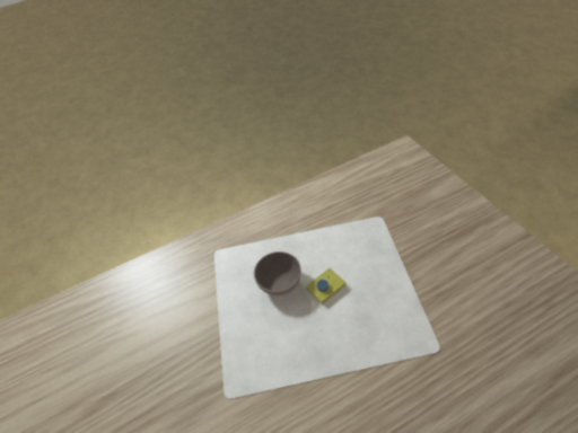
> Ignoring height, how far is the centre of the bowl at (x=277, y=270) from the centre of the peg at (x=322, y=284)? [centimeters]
9
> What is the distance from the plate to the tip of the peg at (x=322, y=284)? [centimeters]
1
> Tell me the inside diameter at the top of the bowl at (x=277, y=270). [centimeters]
9
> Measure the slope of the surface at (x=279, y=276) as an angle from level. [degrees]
0
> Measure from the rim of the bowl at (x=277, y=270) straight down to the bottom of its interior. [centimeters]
4
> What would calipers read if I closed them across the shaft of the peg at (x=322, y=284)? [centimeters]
2
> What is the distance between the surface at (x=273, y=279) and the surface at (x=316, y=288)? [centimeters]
9
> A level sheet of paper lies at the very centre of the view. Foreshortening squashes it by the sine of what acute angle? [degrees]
49
